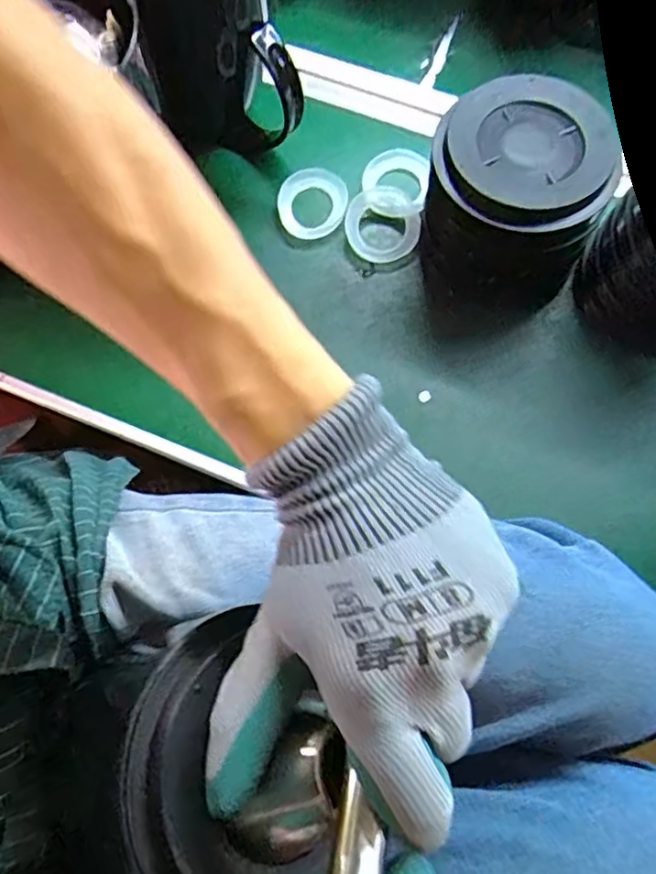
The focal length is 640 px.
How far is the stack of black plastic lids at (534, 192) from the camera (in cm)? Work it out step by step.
Edge pixels: (523, 73), (523, 312)
True size ≈ 17.1 cm
Size in the image = 312 - 73 = 239 px
Distance = focal length · true size / size in the image = 640 · 17.1 / 239 = 45.8 cm
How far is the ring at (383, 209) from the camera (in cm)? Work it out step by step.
Edge pixels: (382, 186), (382, 266)
True size ≈ 6.3 cm
Size in the image = 266 - 186 = 80 px
Distance = focal length · true size / size in the image = 640 · 6.3 / 80 = 50.4 cm
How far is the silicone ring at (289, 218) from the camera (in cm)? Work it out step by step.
Edge pixels: (312, 168), (312, 242)
True size ≈ 6.0 cm
Size in the image = 242 - 168 = 74 px
Distance = focal length · true size / size in the image = 640 · 6.0 / 74 = 51.9 cm
